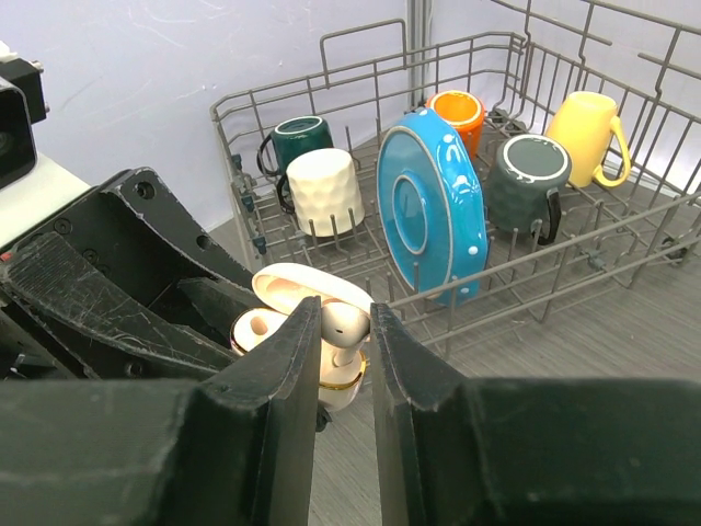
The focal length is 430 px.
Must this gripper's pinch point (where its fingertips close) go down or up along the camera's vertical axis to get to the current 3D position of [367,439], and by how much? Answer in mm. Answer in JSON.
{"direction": "down", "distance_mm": 153}

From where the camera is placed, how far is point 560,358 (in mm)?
450

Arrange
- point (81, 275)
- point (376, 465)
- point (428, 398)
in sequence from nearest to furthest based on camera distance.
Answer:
1. point (428, 398)
2. point (81, 275)
3. point (376, 465)

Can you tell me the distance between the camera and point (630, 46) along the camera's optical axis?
1.865 feet

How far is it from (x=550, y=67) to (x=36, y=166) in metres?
0.67

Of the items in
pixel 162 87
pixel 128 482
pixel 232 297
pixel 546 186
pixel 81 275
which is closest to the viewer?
pixel 128 482

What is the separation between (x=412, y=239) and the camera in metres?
0.43

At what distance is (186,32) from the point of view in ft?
1.83

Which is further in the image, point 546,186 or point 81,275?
point 546,186

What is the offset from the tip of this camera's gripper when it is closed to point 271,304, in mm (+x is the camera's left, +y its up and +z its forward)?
(29, 1, 21)

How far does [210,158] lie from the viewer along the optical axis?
2.188 ft

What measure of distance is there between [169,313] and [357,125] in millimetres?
664

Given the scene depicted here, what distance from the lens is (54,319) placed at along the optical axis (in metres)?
0.15

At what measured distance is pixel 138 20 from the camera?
516 mm

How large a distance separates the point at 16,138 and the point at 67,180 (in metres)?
0.03

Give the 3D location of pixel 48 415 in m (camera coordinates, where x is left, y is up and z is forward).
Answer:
(0.023, -0.012, 0.032)

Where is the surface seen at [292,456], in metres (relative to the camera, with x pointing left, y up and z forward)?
(0.013, -0.043, 0.094)

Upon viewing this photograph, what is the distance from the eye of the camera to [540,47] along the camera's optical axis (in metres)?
0.62

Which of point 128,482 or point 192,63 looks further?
point 192,63

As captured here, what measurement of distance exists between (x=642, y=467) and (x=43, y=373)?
1.080 feet

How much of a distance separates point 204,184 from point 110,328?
0.57m

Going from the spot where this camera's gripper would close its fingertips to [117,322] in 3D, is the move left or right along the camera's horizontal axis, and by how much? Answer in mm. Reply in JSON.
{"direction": "left", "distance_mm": 80}

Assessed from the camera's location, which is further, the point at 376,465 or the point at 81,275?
the point at 376,465

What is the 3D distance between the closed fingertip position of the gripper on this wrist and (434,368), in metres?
0.07

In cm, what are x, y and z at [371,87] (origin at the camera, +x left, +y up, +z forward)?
(-3.6, 32.2, 78.7)

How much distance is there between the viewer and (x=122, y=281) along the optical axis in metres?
0.18

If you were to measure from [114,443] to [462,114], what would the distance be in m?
0.63
